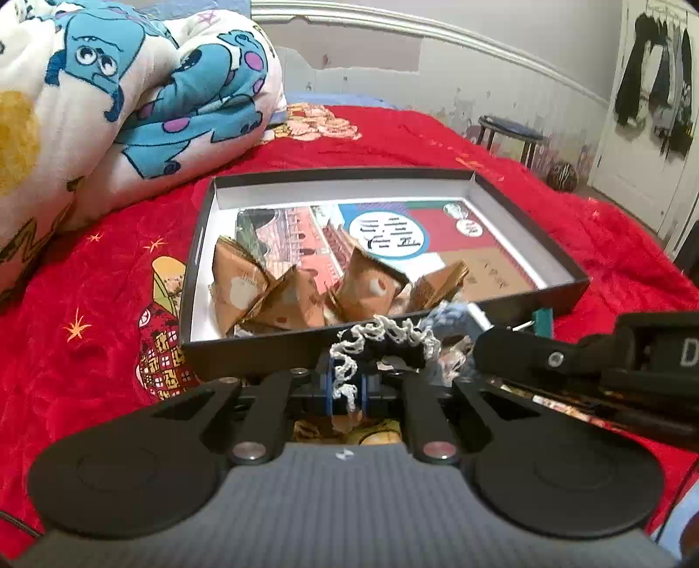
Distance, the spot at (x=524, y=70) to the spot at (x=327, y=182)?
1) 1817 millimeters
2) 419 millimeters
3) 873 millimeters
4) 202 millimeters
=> 1
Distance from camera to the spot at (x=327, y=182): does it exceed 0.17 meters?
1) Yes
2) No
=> 1
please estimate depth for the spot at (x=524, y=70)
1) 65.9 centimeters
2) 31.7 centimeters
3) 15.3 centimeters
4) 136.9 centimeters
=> 4
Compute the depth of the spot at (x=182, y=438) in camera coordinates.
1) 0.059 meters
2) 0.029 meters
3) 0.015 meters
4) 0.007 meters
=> 1
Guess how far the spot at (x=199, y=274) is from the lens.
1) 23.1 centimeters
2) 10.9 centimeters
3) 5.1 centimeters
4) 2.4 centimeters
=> 1
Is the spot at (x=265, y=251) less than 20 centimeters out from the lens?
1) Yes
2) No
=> 2
